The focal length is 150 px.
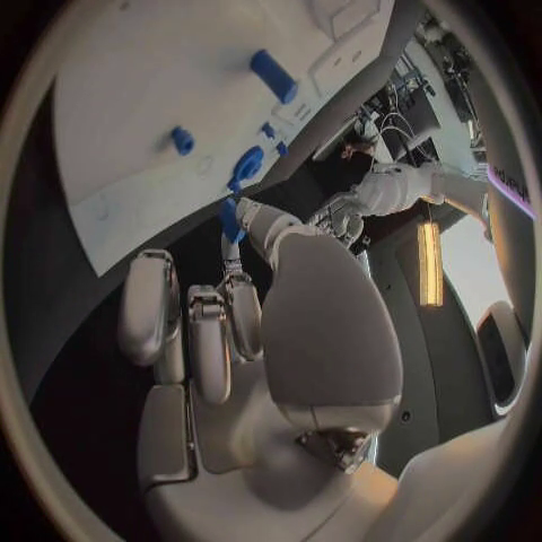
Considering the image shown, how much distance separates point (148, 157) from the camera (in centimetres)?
7.9

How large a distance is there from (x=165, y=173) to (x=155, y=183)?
0.041 ft

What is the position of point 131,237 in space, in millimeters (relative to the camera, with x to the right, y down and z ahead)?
(-153, -30, 133)

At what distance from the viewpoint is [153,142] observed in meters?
0.072

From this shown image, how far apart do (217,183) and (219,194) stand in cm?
4.3

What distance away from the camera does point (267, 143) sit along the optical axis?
239 millimetres

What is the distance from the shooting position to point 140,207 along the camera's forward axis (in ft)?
0.382

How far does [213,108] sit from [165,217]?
0.128m

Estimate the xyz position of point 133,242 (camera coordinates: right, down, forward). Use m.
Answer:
(-0.158, -0.027, 0.142)

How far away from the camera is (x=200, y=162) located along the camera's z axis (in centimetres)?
14.8

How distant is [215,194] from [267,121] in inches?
5.21

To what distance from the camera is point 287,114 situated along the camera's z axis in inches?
7.27

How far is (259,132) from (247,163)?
0.143 feet

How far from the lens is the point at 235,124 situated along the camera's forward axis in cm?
13.7

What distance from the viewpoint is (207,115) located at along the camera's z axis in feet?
0.315

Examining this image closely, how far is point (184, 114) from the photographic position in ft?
0.251

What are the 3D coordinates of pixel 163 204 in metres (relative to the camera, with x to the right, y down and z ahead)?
(-0.119, -0.061, 0.149)

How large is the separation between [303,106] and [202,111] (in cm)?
18.6
